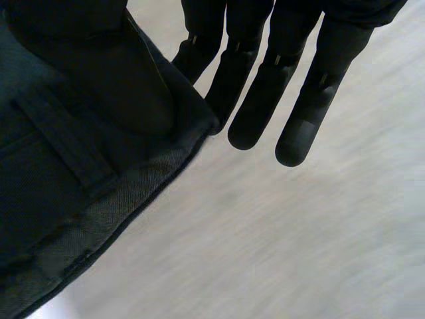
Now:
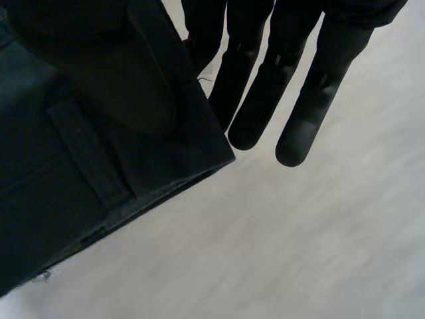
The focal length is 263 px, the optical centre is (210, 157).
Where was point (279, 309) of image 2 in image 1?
out of view
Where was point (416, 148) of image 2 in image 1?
out of view
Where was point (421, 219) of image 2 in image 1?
out of view
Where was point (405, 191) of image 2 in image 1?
out of view
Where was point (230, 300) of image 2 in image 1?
out of view
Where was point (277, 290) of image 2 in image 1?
out of view
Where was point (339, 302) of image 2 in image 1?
out of view
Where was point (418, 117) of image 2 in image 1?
out of view
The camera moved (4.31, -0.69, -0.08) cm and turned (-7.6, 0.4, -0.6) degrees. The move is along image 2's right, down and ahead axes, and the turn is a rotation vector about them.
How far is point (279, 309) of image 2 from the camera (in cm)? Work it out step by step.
Same point in image 1: out of view, so can't triangulate
Estimated depth ≈ 43.6 cm
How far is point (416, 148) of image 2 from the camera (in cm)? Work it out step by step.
Same point in image 1: out of view, so can't triangulate
Estimated depth ≈ 48.1 cm
